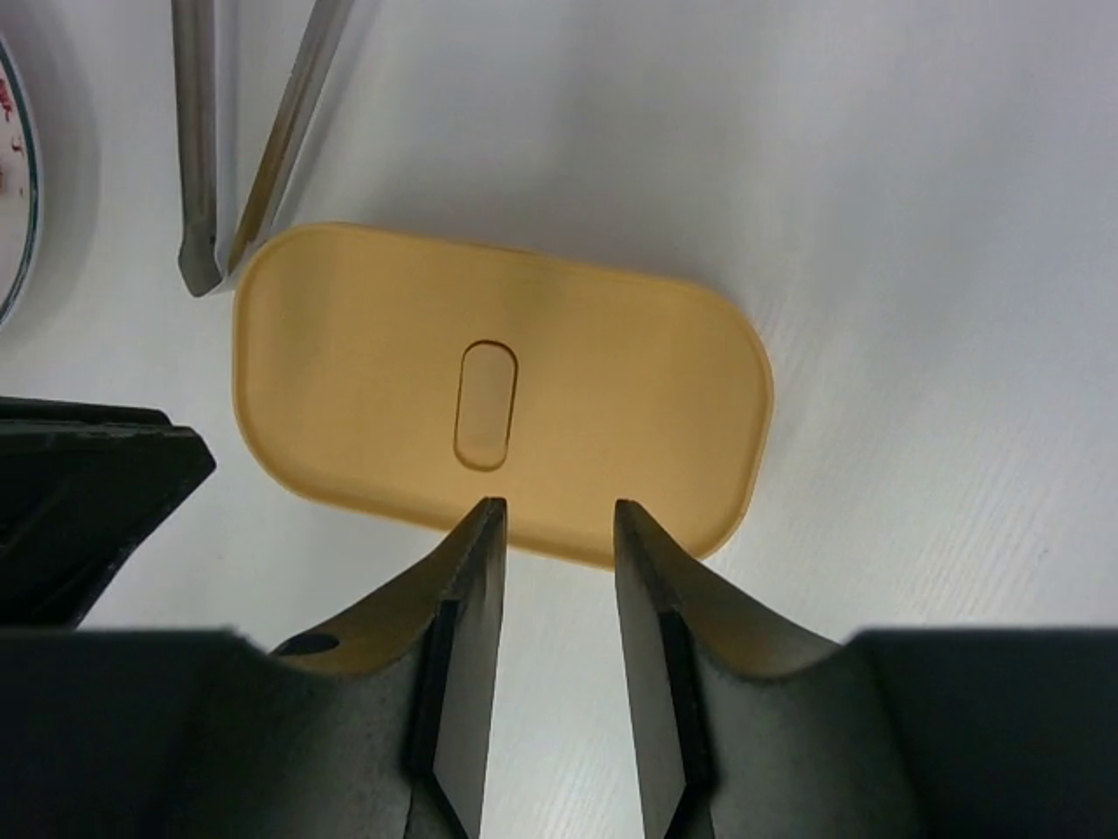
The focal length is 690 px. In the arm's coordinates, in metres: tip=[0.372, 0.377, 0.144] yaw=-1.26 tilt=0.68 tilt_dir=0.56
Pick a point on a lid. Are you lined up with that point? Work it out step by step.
Lid: at (421, 376)
Spot straight below the gripper: (609, 433)
Gap right in the image ≈ -0.065 m
Gap up in the image ≈ 0.018 m
Image right, in the arm's axes = (cos(yaw), sin(yaw)) = (cos(-1.26), sin(-1.26)) = (0.306, -0.952)
Image up, in the arm's axes = (-sin(yaw), cos(yaw)) = (0.952, 0.306)
Move = gap right × image right + gap up × image up = -0.065 × (0.306, -0.952) + 0.018 × (0.952, 0.306) = (-0.003, 0.067) m
New position = tip + move = (0.372, 0.377) + (-0.003, 0.067) = (0.369, 0.444) m
Distance to move = √((-0.003)² + 0.067²) = 0.067 m
Lined up (within 0.02 m)? 0.067 ≥ 0.02, so no
